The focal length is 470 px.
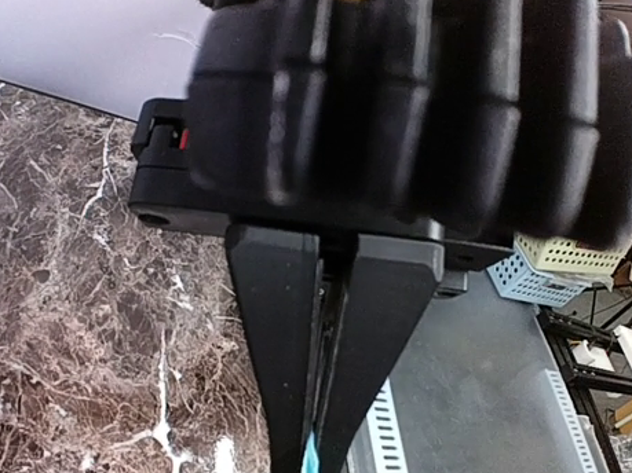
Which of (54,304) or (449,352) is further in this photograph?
(449,352)

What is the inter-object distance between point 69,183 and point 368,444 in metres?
0.414

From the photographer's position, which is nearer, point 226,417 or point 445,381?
point 226,417

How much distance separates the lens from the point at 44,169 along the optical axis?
0.463 meters

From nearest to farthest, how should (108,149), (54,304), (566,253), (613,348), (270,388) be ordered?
(270,388), (54,304), (108,149), (566,253), (613,348)

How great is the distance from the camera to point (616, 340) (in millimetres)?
836

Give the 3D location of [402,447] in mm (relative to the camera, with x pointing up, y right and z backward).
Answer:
(-212, 86, -436)

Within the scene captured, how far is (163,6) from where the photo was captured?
0.565 metres

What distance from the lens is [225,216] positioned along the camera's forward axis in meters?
0.100

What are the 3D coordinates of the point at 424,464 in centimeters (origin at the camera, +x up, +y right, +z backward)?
(-23.2, 11.0, -43.5)

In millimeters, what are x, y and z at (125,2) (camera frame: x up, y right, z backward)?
(317, -255, -549)

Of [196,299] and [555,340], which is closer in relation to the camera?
[196,299]

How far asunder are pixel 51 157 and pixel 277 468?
0.501 metres

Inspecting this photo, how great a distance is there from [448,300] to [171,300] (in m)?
0.403

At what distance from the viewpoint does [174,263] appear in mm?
467

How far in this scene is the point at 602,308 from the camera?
284.2 cm

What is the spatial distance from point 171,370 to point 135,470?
0.098 metres

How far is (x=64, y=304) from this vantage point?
37.0cm

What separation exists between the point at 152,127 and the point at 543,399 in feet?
2.251

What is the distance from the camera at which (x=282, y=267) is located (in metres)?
0.097

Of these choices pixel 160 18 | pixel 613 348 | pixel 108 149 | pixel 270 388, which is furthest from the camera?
pixel 613 348

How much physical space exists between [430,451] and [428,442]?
0.012 m

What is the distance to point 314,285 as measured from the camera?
97 mm
